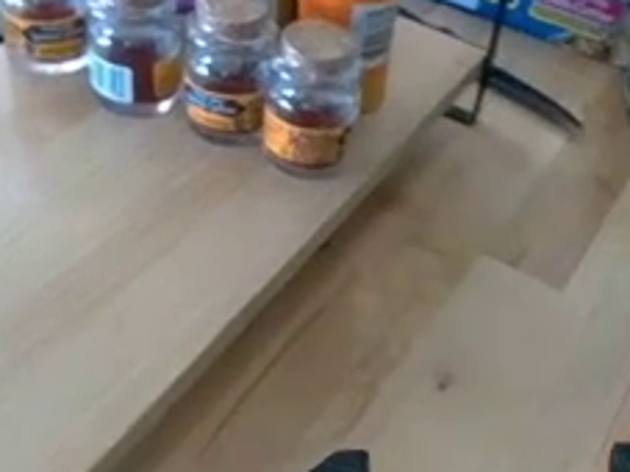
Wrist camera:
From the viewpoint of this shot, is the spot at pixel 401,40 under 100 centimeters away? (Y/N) Y
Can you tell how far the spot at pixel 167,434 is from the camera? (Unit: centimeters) 35.5 centimeters
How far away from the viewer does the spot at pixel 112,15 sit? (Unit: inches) 15.8 inches
